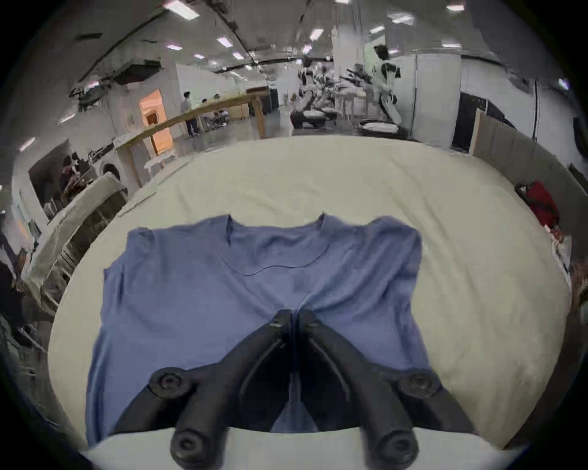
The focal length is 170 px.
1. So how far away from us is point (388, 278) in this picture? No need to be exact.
0.16 meters.
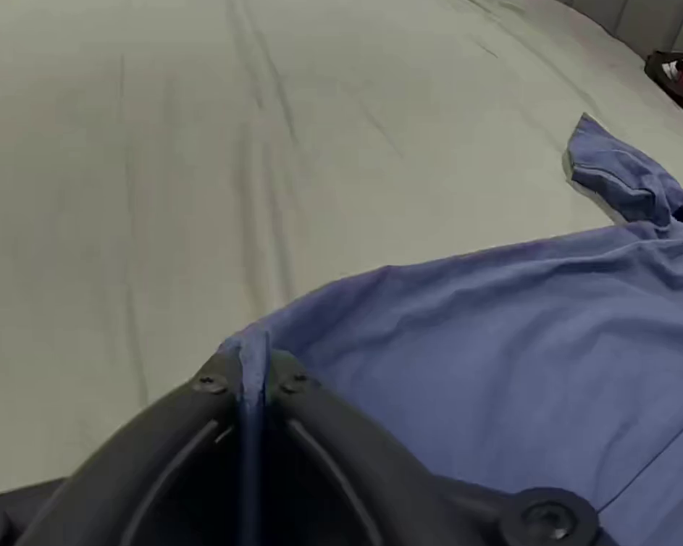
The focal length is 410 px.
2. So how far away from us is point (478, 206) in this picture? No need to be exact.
0.29 meters.
